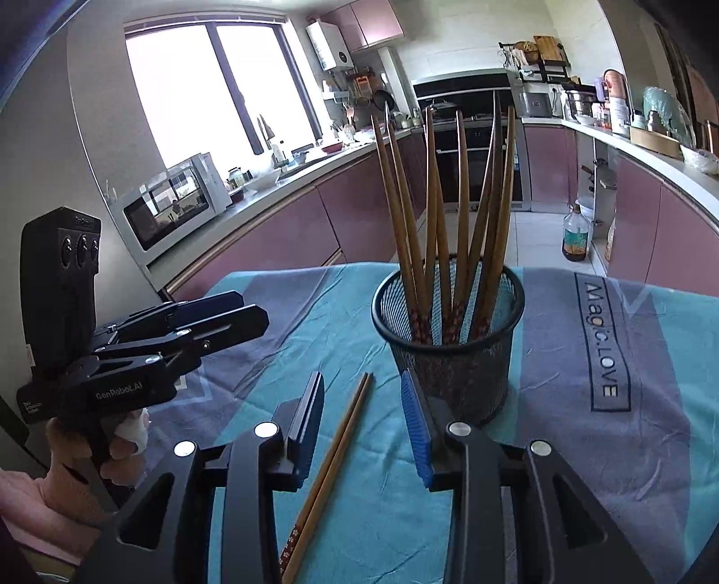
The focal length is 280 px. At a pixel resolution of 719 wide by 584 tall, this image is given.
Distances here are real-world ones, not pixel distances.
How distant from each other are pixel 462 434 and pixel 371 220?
1482 mm

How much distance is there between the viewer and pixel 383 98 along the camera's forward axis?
2.070 meters

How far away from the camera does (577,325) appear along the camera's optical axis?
0.199 meters

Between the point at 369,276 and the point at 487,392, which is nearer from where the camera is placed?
the point at 487,392

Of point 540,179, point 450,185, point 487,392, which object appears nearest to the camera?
point 487,392

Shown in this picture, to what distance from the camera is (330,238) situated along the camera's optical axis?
3.766ft

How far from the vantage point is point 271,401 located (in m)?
0.253

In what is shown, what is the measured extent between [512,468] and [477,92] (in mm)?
2642

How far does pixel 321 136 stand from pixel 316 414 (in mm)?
2438

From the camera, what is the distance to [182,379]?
32.4 centimetres

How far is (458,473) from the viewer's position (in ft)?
0.208

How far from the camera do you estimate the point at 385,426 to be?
0.200 metres

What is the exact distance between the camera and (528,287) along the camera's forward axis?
252mm

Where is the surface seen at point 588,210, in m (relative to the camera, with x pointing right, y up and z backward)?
(1.377, 0.611, -1.166)

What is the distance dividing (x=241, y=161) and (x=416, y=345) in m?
1.777

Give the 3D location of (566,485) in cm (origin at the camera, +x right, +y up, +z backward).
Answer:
(5.4, -4.6, -4.7)

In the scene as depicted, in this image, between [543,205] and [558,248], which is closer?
[558,248]
